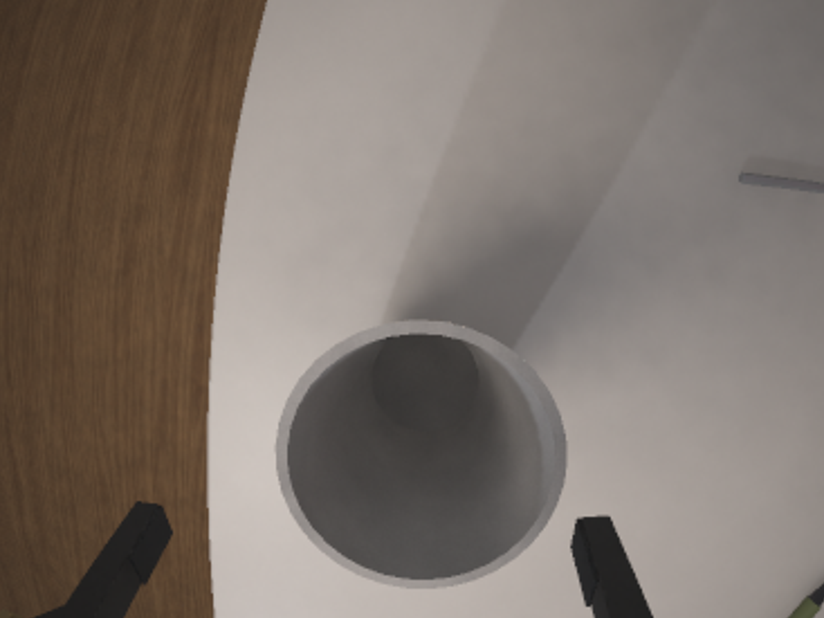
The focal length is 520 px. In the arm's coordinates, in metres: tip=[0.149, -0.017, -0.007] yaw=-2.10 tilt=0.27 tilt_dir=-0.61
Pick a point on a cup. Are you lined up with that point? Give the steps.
Cup: at (420, 455)
Going straight down, the gripper lands at: (384, 434)
Gap right in the image: about 0.014 m
Gap up in the image: about -0.006 m
Image right, in the arm's axes = (cos(yaw), sin(yaw)) = (cos(-2.10), sin(-2.10)) = (-0.505, -0.863)
Image up, in the arm's axes = (-sin(yaw), cos(yaw)) = (0.863, -0.505)
Move = gap right * image right + gap up * image up = 0.014 * (-0.505, -0.863) + (-0.006) * (0.863, -0.505) = (-0.012, -0.009) m
New position = tip + move = (0.149, -0.017) + (-0.012, -0.009) = (0.137, -0.026) m
Distance to move = sqrt((-0.012)^2 + (-0.009)^2) = 0.015 m
Lined up (within 0.02 m)? 0.015 < 0.02, so yes
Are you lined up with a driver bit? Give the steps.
Driver bit: at (784, 183)
Going straight down, the gripper lands at: (384, 434)
Gap right in the image: about 0.180 m
Gap up in the image: about 0.106 m
Image right, in the arm's axes = (cos(yaw), sin(yaw)) = (cos(-2.10), sin(-2.10)) = (-0.505, -0.863)
Image up, in the arm's axes = (-sin(yaw), cos(yaw)) = (0.863, -0.505)
Move = gap right * image right + gap up * image up = 0.180 * (-0.505, -0.863) + 0.106 * (0.863, -0.505) = (0.001, -0.209) m
New position = tip + move = (0.149, -0.017) + (0.001, -0.209) = (0.150, -0.226) m
Distance to move = sqrt(0.001^2 + (-0.209)^2) = 0.209 m
Lined up (within 0.02 m)? 0.209 >= 0.02, so no
